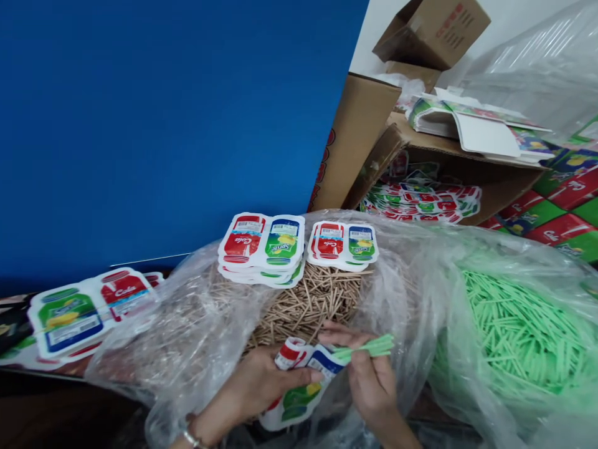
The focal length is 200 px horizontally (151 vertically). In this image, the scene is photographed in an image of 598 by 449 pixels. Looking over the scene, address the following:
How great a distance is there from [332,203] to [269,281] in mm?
306

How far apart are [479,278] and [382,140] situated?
49.3cm

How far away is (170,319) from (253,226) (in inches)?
8.03

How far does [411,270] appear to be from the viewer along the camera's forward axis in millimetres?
346

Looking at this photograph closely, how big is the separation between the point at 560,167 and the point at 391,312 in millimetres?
634

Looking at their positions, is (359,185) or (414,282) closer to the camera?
(414,282)

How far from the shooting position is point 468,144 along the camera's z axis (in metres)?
0.364

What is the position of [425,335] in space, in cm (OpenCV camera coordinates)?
(18.4, 21.4, 27.1)

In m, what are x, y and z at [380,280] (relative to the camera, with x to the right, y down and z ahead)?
(0.137, 0.124, 0.319)

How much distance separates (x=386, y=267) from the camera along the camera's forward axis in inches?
13.45

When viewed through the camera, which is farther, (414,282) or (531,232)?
(531,232)

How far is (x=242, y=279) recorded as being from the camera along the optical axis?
34.1 centimetres

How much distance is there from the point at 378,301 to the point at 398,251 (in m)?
0.146

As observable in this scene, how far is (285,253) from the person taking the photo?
0.322 metres

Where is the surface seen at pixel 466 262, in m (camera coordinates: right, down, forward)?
(0.351, 0.106, 0.381)

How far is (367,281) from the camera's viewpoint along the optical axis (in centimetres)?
34.4

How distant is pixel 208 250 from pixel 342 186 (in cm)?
34.4

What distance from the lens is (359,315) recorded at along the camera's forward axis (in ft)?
1.022

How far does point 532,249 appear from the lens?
1.141ft

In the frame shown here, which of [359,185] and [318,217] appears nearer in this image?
[318,217]

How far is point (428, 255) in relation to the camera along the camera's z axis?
1.127 ft
